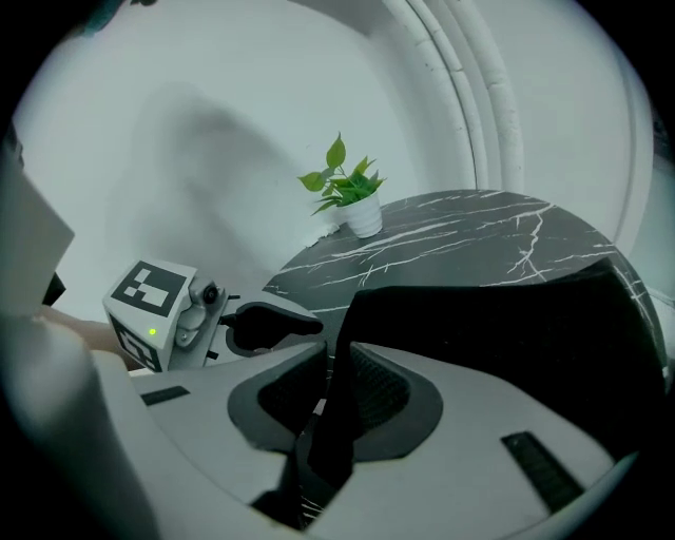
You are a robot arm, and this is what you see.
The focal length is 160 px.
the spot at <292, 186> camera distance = 45.8 cm
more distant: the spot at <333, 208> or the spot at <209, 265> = the spot at <333, 208>
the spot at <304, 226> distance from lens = 51.5 cm
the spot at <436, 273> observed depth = 21.7 cm
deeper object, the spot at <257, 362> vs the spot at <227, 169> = the spot at <227, 169>
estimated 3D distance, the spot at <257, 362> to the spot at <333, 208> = 54.6 cm
